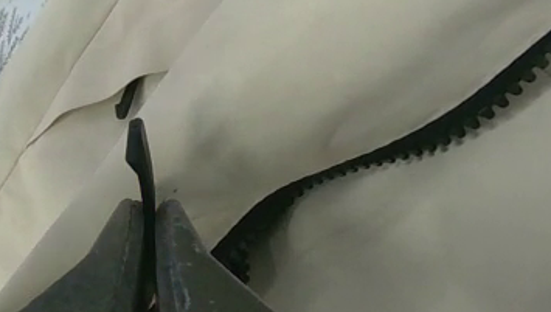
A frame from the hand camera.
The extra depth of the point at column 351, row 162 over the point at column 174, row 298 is 8.3 cm.
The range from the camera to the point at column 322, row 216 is 17.8 cm.
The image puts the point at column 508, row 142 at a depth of 15.1 cm.
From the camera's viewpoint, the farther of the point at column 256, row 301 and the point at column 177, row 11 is the point at column 177, row 11.
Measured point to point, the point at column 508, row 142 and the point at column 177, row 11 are 14.9 cm apart.
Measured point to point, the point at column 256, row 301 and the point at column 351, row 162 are 8.7 cm apart.
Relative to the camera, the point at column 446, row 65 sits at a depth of 15.1 cm.
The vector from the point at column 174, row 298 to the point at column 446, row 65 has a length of 8.7 cm.
